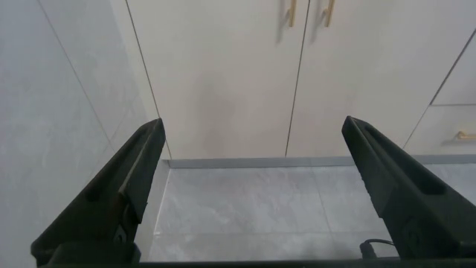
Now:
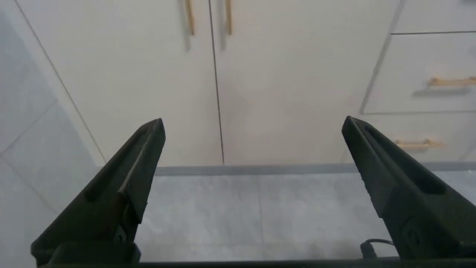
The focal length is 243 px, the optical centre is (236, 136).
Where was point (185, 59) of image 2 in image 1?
[276, 51]
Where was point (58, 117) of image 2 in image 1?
[138, 108]
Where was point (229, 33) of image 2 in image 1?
[326, 25]
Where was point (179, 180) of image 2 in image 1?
[237, 172]
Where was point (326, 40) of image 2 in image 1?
[413, 33]
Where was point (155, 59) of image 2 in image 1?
[247, 51]
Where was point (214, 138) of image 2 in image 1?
[284, 129]
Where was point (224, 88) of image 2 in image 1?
[306, 80]
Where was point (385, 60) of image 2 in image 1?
[465, 52]
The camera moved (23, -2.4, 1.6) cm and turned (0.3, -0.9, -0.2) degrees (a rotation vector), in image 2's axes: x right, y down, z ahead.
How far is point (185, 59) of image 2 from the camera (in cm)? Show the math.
Match in image 1: (276, 51)
Lens distortion: small
Without the rotation = (276, 51) rotated by (-0.3, 0.9, 0.2) degrees = (280, 52)
Disparity in x = 280 - 185 = 95 px
Pixels from centre = 280 - 236 = 44 px
Depth = (focal length * move right - pixels from centre * move ahead) / disparity = (243 * 23 - 44 * 1.6) / 95 = (5589 - 70.4) / 95 = 5518.6 / 95 = 58.1 cm
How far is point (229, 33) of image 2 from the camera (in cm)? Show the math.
Match in image 1: (326, 25)
Lens distortion: small
Without the rotation = (326, 25) rotated by (-0.3, 0.9, 0.2) degrees = (331, 26)
Disparity in x = 331 - 229 = 102 px
Pixels from centre = 331 - 236 = 95 px
Depth = (focal length * move right - pixels from centre * move ahead) / disparity = (243 * 23 - 95 * 1.6) / 102 = (5589 - 152) / 102 = 5437 / 102 = 53.3 cm
